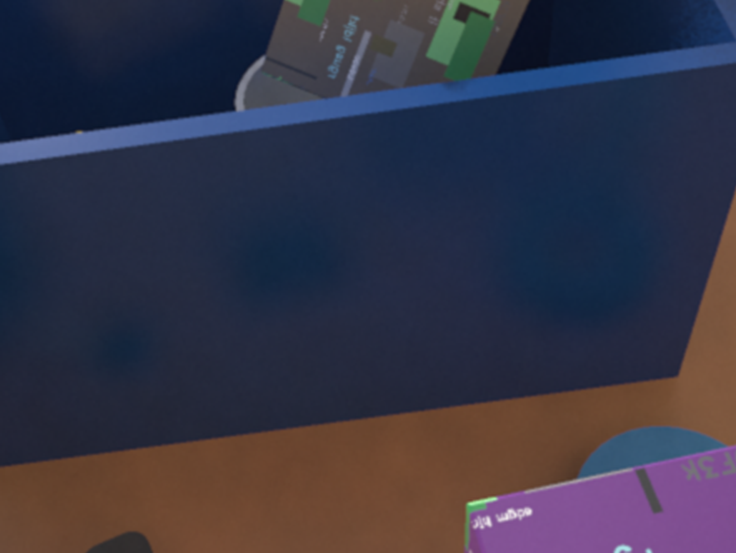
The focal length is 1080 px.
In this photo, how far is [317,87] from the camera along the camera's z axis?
1.217 feet

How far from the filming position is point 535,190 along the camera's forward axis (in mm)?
352

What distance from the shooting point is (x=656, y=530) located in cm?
23.3

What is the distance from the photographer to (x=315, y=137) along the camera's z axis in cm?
32.0

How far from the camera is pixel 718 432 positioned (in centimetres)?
43.8

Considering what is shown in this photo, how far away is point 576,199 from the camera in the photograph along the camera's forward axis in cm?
35.8
